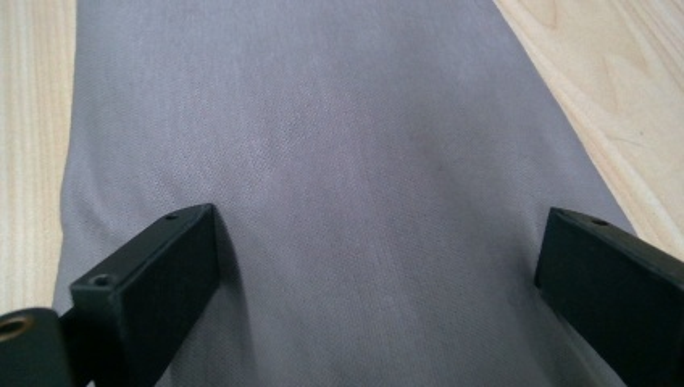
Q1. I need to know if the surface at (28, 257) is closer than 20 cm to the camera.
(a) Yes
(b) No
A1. a

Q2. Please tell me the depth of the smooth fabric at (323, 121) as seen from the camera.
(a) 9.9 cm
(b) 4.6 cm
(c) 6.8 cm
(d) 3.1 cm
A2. a

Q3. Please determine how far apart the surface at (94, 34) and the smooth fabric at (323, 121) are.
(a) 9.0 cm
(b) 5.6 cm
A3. a

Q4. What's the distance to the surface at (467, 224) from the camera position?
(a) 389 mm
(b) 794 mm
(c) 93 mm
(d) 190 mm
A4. c

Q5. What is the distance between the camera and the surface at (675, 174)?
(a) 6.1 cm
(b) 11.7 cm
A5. b

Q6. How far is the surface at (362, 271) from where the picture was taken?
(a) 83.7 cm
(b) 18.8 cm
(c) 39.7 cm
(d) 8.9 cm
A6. d

